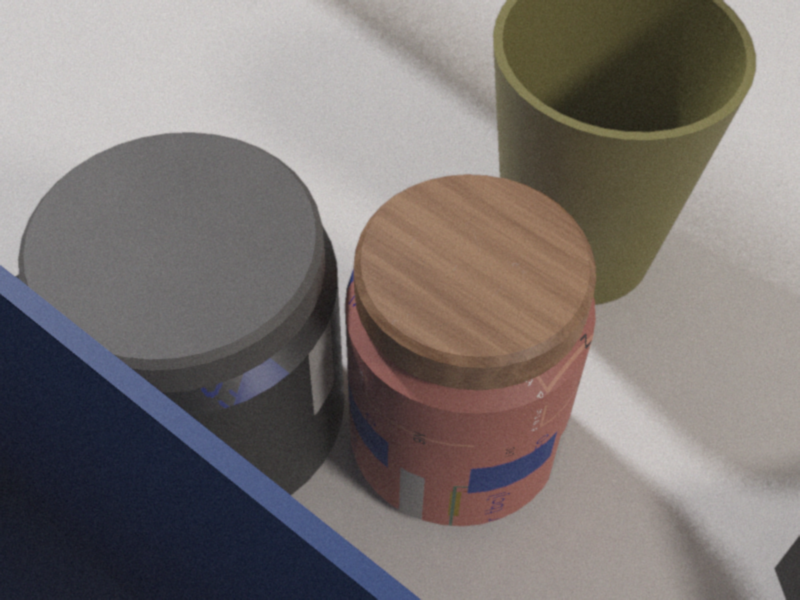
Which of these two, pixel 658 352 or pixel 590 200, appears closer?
pixel 590 200

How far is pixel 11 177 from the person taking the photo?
0.436 m

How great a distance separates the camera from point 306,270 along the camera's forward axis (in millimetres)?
294

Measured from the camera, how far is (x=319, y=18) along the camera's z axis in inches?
19.42

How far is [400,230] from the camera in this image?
0.978 ft

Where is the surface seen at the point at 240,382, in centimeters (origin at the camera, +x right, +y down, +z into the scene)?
(-4.2, 2.2, 29.2)

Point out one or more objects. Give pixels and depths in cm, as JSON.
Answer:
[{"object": "cup", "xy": [618, 90], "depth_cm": 39.5}]

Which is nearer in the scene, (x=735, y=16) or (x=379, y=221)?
(x=379, y=221)

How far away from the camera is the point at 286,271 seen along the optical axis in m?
0.294

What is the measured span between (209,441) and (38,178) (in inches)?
11.38

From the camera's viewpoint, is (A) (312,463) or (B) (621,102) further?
(B) (621,102)

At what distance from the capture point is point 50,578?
13.32 inches

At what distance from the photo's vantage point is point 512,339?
0.278 meters

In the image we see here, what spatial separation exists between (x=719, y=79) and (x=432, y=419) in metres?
0.153

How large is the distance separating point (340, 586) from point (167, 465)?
43mm

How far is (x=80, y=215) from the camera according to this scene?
304mm

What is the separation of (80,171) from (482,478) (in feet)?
0.475

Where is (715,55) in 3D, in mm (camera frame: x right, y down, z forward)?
(102, -79, 358)
